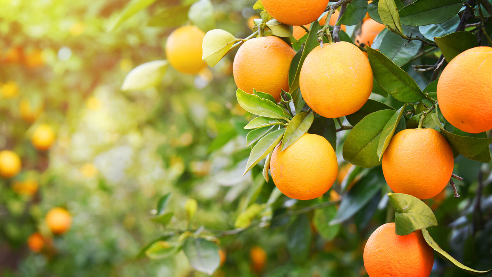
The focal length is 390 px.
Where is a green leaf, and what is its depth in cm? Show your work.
Location: (304, 54)
Endpoints: (291, 93), (317, 21)
Size in the image = sqrt((317 - 291)^2 + (93 - 21)^2) = 77 px
Real size: about 8.2 cm
Distance from the camera = focal length * real size / size in the image = 390 * 8.2 / 77 = 41.5 cm
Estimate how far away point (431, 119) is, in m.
0.395
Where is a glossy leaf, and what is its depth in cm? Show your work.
Location: (393, 78)
Endpoints: (366, 47), (416, 101)
Size in the image = sqrt((416 - 366)^2 + (101 - 47)^2) = 74 px
Real size: about 7.5 cm
Distance from the camera = focal length * real size / size in the image = 390 * 7.5 / 74 = 39.5 cm
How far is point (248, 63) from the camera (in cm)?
42.6
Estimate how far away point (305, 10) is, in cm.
39.0
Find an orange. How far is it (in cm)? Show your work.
Location: (335, 80)
Endpoints: (323, 115), (348, 42)
Size in the image = sqrt((348 - 323)^2 + (115 - 42)^2) = 77 px
Real size: about 7.5 cm
Distance from the camera = focal length * real size / size in the image = 390 * 7.5 / 77 = 38.0 cm
